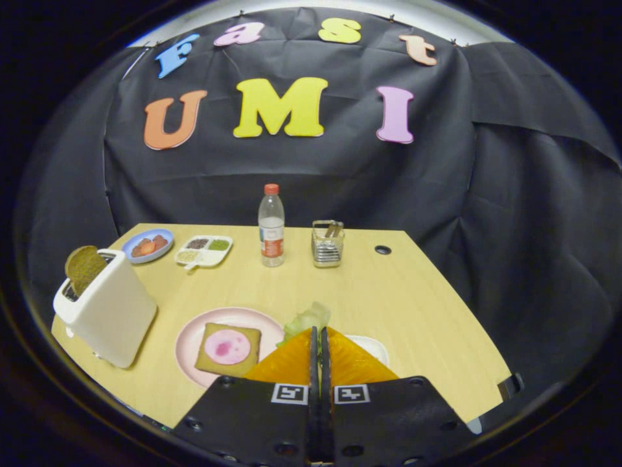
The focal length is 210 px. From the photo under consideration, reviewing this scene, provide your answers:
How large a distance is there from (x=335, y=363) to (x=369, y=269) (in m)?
0.489

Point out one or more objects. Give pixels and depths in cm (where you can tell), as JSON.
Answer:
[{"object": "white divided dish", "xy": [204, 250], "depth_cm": 57.3}, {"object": "white toaster", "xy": [110, 314]}, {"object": "round pink slice", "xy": [227, 347], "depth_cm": 27.2}, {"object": "pink plate", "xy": [186, 344], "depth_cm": 27.0}, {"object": "water bottle", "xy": [271, 226]}, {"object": "metal holder", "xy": [327, 244], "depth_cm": 54.6}]

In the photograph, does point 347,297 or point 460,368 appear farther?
point 347,297

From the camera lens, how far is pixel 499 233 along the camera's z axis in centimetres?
58.6

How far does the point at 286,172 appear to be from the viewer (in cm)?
80.4

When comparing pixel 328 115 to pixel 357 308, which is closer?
pixel 357 308

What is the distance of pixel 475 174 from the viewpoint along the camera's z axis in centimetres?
69.8

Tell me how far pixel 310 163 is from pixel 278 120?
0.818 feet

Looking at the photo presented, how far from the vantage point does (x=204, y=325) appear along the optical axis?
1.046 ft

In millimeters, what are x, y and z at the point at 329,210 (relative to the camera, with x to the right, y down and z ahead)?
(79, -114, 895)

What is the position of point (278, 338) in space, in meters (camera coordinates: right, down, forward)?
(-0.059, 0.205, 0.314)

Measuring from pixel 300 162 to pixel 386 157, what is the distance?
358mm

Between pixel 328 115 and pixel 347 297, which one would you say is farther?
pixel 328 115

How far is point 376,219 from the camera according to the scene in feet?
3.049

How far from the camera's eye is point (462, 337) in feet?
0.957

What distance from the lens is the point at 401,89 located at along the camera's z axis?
1.988 feet

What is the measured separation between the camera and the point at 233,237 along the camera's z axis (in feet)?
2.312

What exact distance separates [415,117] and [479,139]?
0.338 metres
